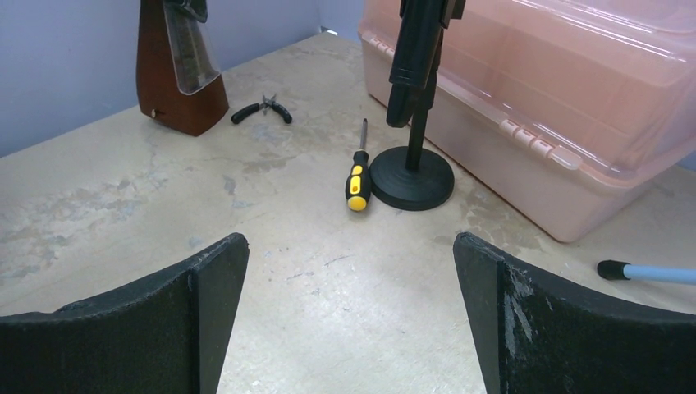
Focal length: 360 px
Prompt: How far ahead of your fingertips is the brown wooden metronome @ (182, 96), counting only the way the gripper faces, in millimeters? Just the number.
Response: 342

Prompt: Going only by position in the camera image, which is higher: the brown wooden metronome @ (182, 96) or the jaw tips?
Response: the brown wooden metronome @ (182, 96)

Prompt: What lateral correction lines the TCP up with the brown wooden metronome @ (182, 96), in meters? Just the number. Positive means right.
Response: -0.238

